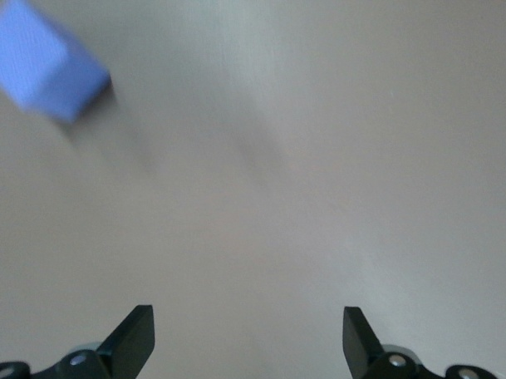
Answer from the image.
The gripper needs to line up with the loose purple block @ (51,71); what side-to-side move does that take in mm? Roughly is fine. 162 mm to the left.
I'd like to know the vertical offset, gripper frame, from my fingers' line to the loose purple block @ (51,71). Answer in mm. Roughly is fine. It's 159 mm up.
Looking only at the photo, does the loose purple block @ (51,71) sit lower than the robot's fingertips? No.
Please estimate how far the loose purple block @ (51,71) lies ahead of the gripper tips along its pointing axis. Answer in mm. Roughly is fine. The loose purple block @ (51,71): 104 mm.
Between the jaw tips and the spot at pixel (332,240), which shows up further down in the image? In the image, the jaw tips appear further down.
